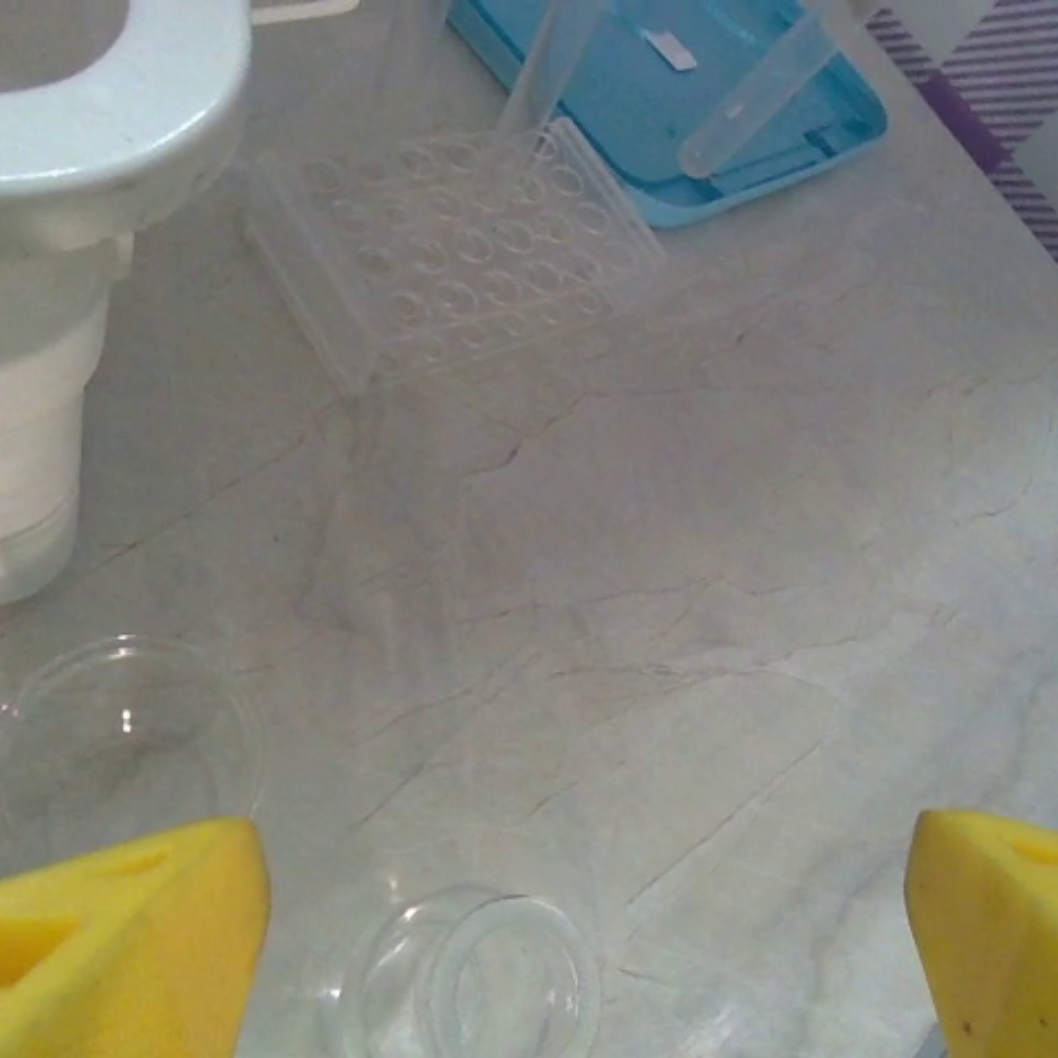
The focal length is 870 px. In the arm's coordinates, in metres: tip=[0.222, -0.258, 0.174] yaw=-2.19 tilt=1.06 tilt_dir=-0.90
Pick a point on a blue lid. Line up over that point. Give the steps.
Blue lid: pixel (631, 98)
Going straight down, the gripper lands at: (309, 966)
Gap right in the picture ~ 0.094 m
Gap up in the picture ~ 0.383 m
Picture right, in the arm's axes = (cos(yaw), sin(yaw)) = (cos(-2.19), sin(-2.19)) = (-0.580, -0.814)
Picture up, in the arm's axes = (-sin(yaw), cos(yaw)) = (0.814, -0.580)
Move = gap right * picture right + gap up * picture up = 0.094 * (-0.580, -0.814) + 0.383 * (0.814, -0.580) = (0.257, -0.299) m
Target = tip + move = (0.222, -0.258) + (0.257, -0.299) = (0.479, -0.557) m
Length of the move = sqrt(0.257**2 + (-0.299)**2) = 0.394 m
Lined up to begin with (within 0.02 m)? 0.394 >= 0.02, so no
